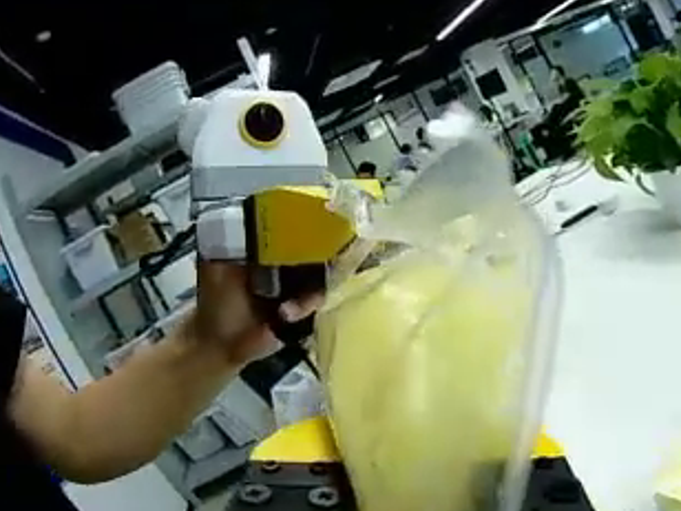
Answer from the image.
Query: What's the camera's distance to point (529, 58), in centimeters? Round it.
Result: Close to 501 cm.
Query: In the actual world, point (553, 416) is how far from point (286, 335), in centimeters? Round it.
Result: Close to 39 cm.
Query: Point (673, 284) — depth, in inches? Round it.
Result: That's 23 in.
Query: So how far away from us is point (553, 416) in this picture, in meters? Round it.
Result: 0.51 m.
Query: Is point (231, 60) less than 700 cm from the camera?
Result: yes
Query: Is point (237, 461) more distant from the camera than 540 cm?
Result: no
